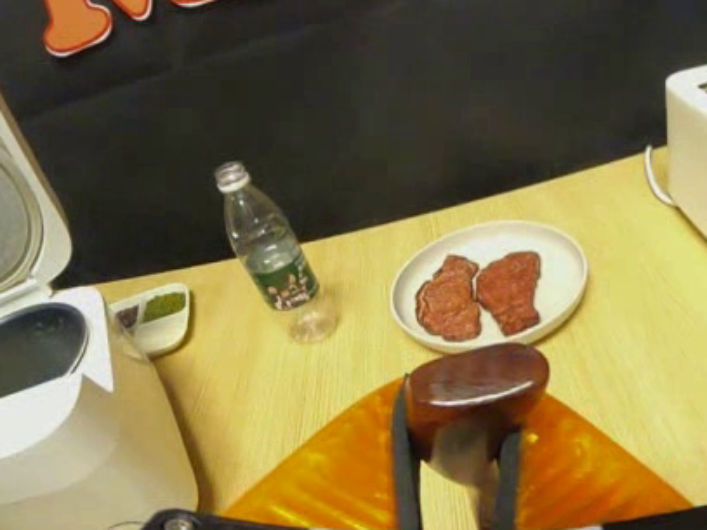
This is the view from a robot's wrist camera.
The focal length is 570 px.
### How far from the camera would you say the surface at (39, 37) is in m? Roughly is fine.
about 0.63 meters

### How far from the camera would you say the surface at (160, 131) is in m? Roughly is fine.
about 0.71 meters

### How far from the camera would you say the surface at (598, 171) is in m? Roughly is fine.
about 0.67 meters

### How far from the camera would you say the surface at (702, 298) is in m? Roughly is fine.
about 0.42 meters

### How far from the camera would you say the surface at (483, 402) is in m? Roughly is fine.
about 0.11 meters

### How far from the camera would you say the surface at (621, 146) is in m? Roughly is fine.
about 0.68 meters

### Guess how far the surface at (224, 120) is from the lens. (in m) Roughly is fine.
about 0.69 meters

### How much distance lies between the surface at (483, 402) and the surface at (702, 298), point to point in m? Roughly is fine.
about 0.42 meters

